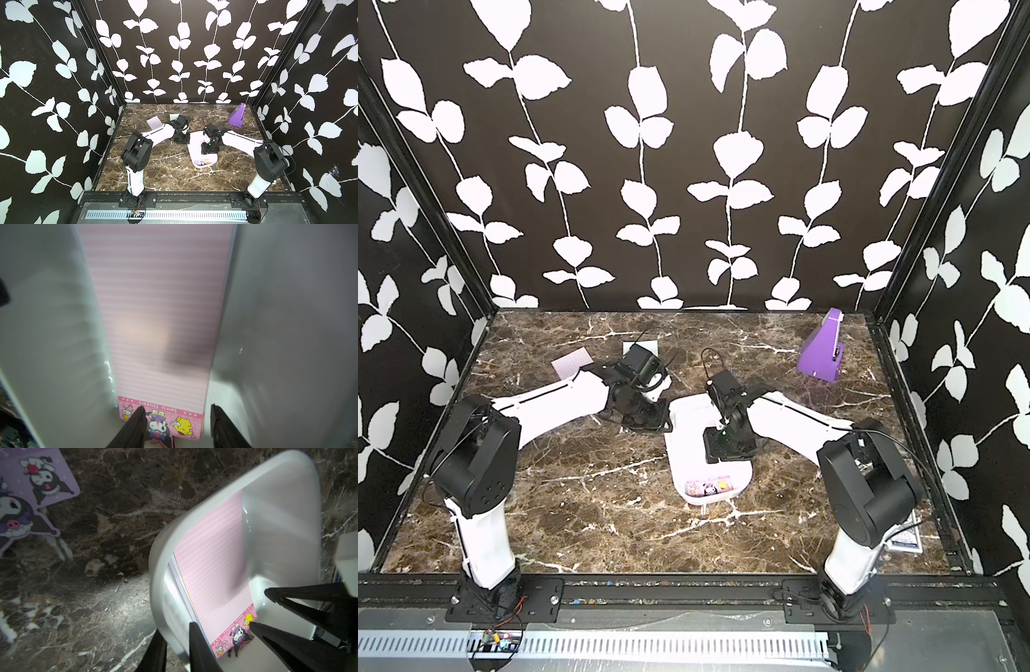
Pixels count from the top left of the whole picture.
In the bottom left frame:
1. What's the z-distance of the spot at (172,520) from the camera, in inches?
around 5.0 inches
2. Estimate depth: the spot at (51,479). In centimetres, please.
around 8.7 centimetres
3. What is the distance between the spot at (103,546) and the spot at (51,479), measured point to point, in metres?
around 0.053 metres
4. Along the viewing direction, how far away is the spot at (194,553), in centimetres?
around 13.5 centimetres
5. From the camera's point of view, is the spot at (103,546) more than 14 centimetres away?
no
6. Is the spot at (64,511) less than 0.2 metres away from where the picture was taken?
yes
